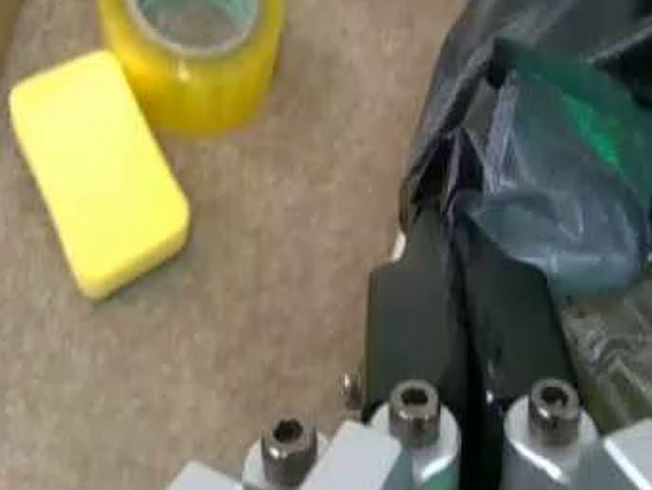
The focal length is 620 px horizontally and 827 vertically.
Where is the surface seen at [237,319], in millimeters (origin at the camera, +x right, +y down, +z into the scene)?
(-53, 35, 394)

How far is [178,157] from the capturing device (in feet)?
1.409

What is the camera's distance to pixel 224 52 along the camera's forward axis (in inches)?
16.50

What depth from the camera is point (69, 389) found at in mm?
360

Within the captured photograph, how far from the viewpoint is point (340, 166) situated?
45.3cm

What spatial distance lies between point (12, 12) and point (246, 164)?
0.562 feet

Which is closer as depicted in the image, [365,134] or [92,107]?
[92,107]

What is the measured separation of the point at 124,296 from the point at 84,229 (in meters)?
0.038

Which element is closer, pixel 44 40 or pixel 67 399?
pixel 67 399

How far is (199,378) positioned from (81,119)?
0.138m

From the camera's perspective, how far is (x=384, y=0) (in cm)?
52.4

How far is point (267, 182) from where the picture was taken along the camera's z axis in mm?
436

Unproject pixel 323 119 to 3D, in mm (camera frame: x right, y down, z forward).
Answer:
(0, -70, 465)

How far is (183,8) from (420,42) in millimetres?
189

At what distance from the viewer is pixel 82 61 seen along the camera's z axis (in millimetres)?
405

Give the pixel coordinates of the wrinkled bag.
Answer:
(586, 176)

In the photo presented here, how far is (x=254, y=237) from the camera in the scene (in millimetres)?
418

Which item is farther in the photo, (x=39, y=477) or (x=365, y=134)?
(x=365, y=134)
